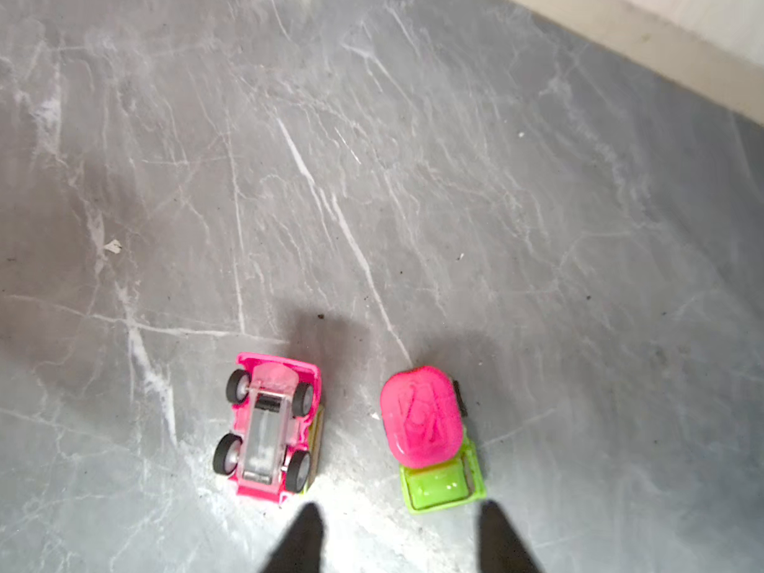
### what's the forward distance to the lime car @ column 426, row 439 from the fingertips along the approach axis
3.8 centimeters more.

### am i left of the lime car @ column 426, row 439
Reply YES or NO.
YES

